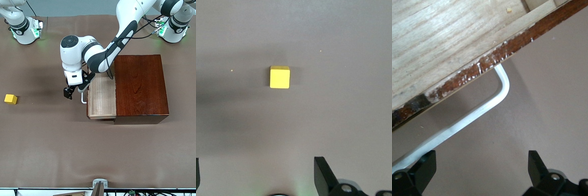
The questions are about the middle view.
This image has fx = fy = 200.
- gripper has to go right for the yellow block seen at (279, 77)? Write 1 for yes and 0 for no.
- 1
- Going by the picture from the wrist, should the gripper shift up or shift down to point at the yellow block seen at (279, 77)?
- up
